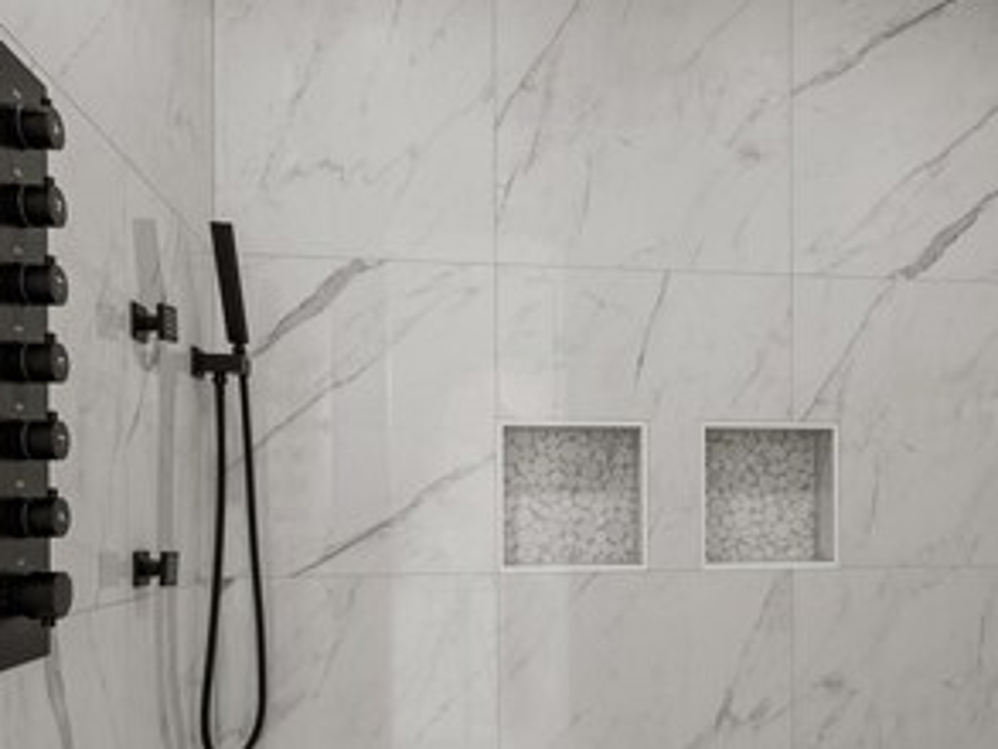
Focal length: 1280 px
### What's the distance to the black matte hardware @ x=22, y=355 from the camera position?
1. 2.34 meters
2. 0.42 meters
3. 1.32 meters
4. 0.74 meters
3

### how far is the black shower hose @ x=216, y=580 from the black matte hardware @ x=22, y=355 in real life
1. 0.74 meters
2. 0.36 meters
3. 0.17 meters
1

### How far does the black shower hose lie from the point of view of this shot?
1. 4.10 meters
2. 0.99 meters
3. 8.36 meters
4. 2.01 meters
4

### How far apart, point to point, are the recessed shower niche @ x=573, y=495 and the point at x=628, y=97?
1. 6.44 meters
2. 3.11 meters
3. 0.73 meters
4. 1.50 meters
3

